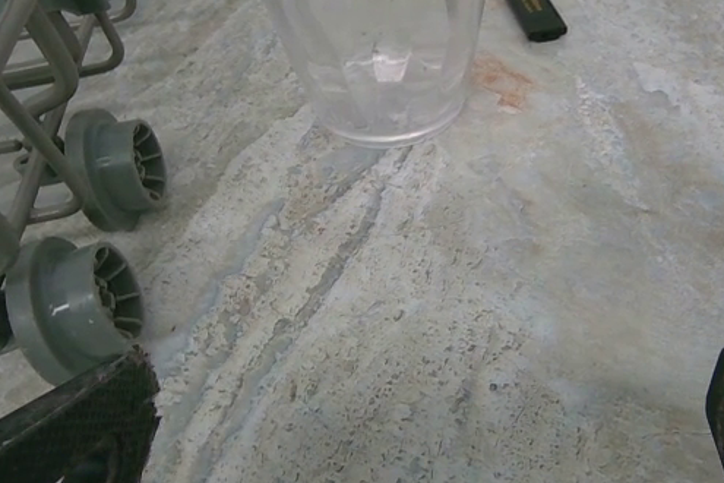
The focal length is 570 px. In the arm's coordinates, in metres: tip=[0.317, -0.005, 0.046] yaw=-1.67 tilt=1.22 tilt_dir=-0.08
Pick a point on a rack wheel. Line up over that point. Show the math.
Rack wheel: at (72, 297)
Going straight down, the gripper lands at: (441, 463)
Error right in the image ≈ -0.082 m
Error up in the image ≈ 0.027 m
Image right, in the arm's axes = (cos(yaw), sin(yaw)) = (cos(-1.67), sin(-1.67)) = (-0.099, -0.995)
Image up, in the arm's axes = (-sin(yaw), cos(yaw)) = (0.995, -0.099)
Move = error right · image right + error up · image up = -0.082 · (-0.099, -0.995) + 0.027 · (0.995, -0.099) = (0.035, 0.079) m
Target = tip + move = (0.317, -0.005) + (0.035, 0.079) = (0.352, 0.074) m
Length of the move = √(0.035² + 0.079²) = 0.086 m
Already lined up (within 0.02 m)? 0.086 ≥ 0.02, so no
